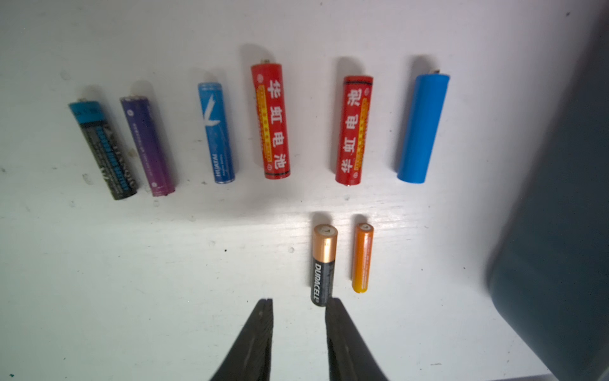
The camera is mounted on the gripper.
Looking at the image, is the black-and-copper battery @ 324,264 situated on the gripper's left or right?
Right

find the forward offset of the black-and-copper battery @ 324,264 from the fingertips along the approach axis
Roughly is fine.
0.03 meters

